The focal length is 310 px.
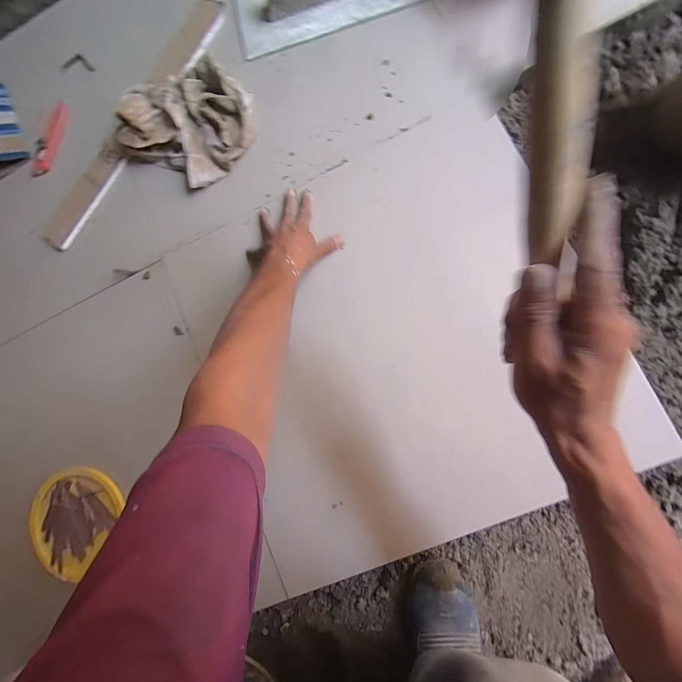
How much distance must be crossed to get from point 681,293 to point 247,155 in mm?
689

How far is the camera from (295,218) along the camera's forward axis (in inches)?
19.71

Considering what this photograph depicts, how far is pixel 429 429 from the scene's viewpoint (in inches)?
20.31

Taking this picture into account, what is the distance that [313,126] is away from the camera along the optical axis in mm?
530

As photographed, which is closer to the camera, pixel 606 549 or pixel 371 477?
pixel 606 549

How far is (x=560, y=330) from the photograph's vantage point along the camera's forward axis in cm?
18.4

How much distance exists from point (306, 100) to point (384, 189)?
21.6 cm

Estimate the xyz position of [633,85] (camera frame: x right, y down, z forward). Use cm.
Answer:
(48.4, -42.3, 51.2)

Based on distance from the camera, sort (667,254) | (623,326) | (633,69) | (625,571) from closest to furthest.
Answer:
1. (623,326)
2. (625,571)
3. (667,254)
4. (633,69)

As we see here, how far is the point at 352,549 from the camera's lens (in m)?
0.483

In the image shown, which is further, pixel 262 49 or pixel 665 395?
pixel 262 49

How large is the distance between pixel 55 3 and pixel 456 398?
1145 mm

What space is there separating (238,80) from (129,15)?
42.0cm

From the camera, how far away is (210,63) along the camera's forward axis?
0.515m

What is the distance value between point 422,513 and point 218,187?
64.8cm

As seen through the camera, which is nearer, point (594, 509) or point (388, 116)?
point (594, 509)

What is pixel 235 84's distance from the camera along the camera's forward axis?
550 mm

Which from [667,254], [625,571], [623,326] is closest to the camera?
[623,326]

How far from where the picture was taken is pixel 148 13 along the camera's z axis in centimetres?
70.4

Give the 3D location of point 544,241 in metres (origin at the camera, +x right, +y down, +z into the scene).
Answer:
(0.119, -0.058, 0.181)

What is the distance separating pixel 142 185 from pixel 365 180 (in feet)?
1.409

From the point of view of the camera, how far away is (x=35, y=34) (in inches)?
26.42

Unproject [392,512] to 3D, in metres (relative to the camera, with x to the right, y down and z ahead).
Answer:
(0.082, 0.277, 0.499)
